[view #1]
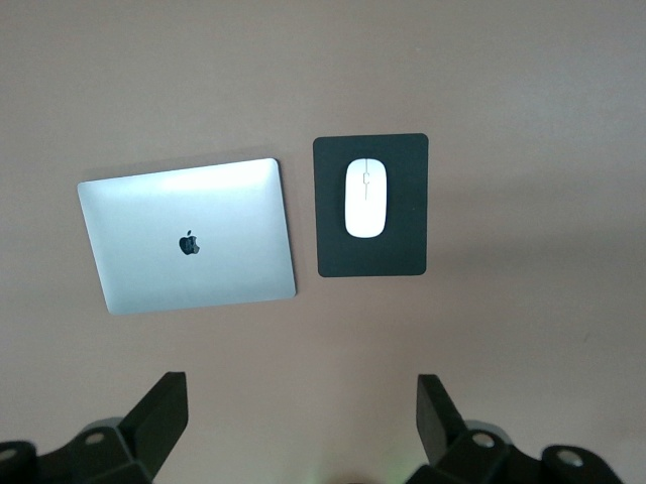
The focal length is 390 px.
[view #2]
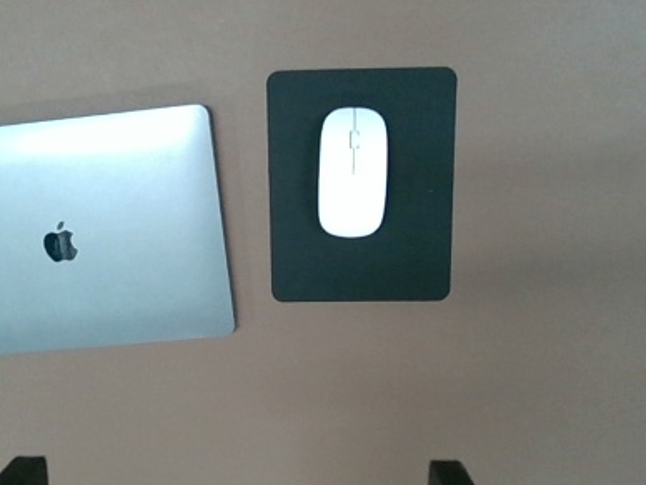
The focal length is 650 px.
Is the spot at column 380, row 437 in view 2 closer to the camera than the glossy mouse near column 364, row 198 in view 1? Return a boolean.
False
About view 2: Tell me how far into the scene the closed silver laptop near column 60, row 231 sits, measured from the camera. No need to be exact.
About 0.57 m.
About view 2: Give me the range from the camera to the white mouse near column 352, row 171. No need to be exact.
About 0.55 m.
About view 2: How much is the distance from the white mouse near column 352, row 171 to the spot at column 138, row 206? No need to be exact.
About 0.19 m.
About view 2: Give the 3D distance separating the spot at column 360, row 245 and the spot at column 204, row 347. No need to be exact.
About 0.18 m.
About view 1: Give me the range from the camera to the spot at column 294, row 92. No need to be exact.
About 0.55 m.
